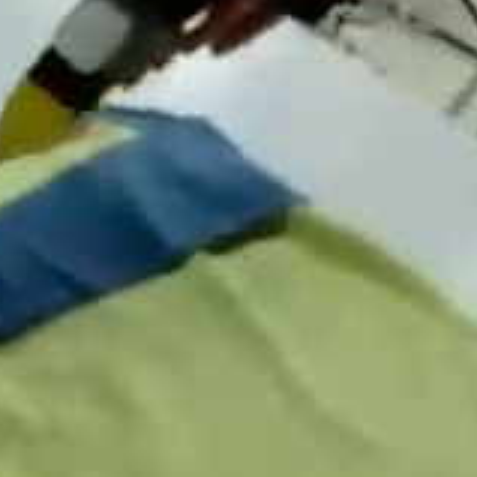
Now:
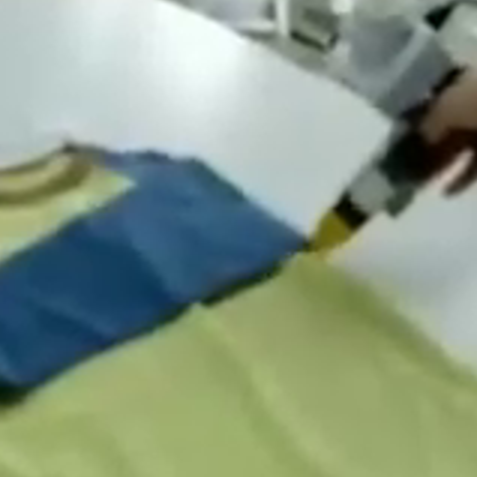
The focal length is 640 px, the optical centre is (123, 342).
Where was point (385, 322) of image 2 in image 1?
[387, 272]
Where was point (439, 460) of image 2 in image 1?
[445, 406]
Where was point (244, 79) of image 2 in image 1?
hidden
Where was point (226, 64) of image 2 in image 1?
hidden
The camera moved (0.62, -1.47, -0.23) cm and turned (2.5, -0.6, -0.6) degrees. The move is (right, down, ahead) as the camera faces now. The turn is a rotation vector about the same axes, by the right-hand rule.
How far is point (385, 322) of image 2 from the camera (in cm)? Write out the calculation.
Match in image 1: (387, 272)
Lens distortion: too large to triangulate
Depth ≈ 41.0 cm
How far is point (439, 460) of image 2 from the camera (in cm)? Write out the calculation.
Match in image 1: (445, 406)
Lens distortion: too large to triangulate
Depth ≈ 32.6 cm
